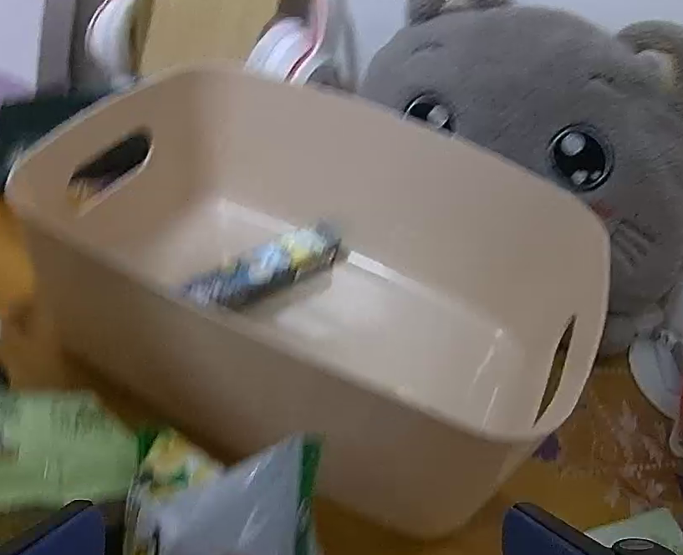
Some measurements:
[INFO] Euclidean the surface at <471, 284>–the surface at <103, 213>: 24.7 cm
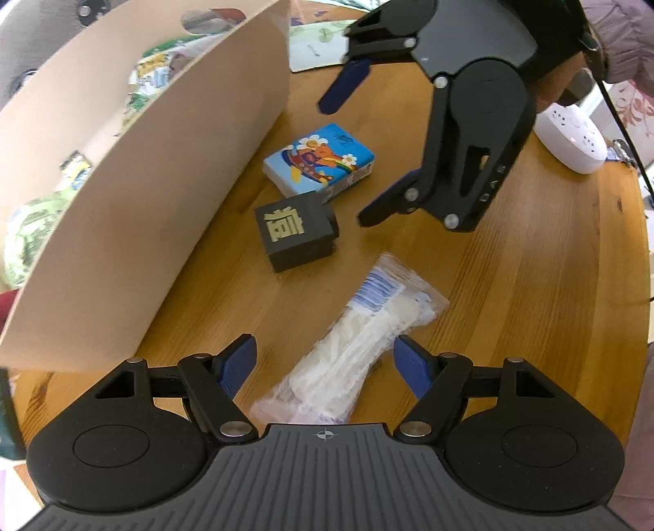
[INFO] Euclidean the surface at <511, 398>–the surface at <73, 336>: 17.0 cm
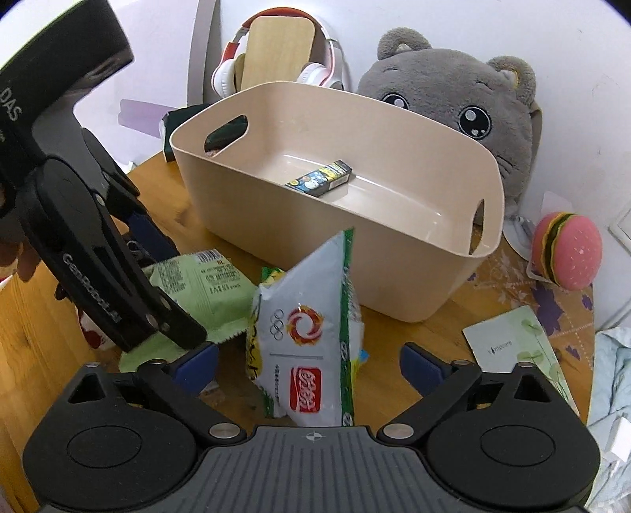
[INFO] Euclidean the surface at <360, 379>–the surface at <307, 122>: 31.4 cm
